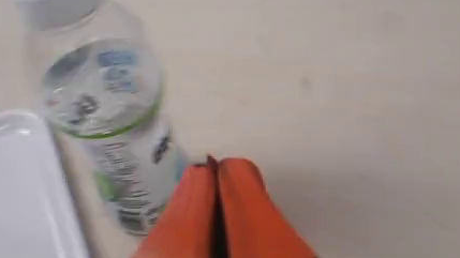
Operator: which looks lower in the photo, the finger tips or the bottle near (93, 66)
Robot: In the photo, the finger tips appear lower than the bottle near (93, 66).
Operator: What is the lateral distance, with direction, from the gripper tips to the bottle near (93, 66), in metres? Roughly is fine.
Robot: Should be 0.06 m left.
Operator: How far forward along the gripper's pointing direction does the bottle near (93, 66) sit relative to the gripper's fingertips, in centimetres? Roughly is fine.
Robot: 14 cm in the pointing direction.
